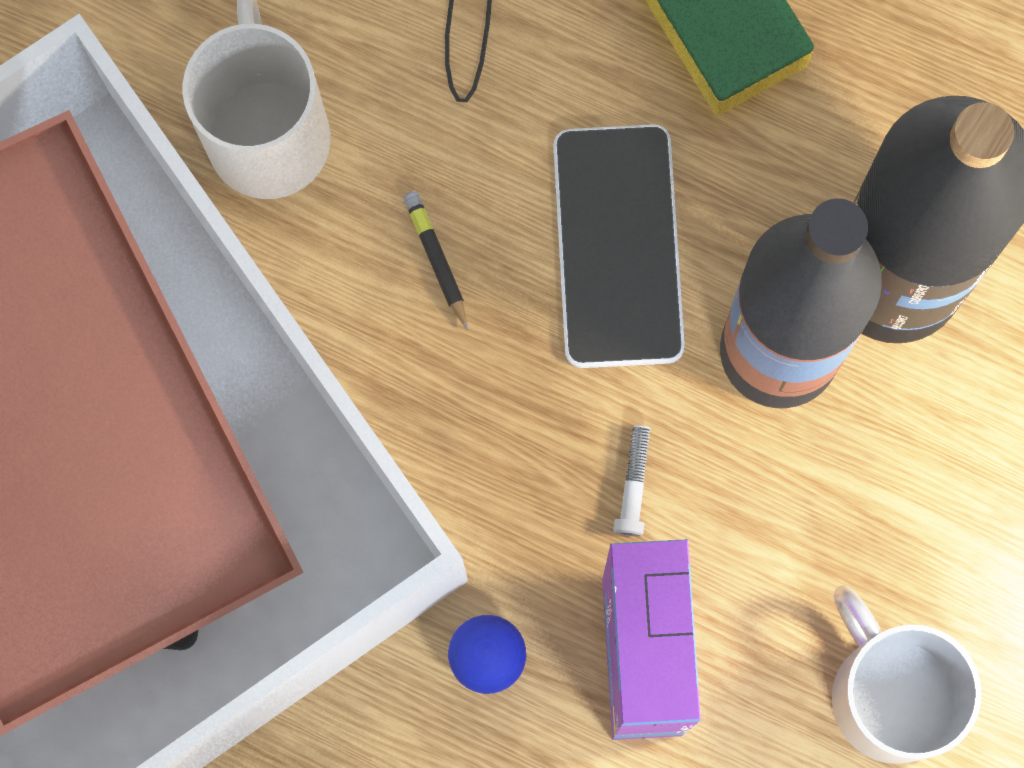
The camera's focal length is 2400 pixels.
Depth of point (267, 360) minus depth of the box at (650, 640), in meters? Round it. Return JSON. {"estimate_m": 0.2}
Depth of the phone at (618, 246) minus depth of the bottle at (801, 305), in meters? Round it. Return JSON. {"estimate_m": 0.2}
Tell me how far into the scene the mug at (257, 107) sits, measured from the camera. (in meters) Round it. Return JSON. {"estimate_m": 1.5}
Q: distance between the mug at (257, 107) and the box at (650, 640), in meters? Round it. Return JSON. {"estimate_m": 0.5}
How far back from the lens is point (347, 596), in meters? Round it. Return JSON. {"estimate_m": 1.5}
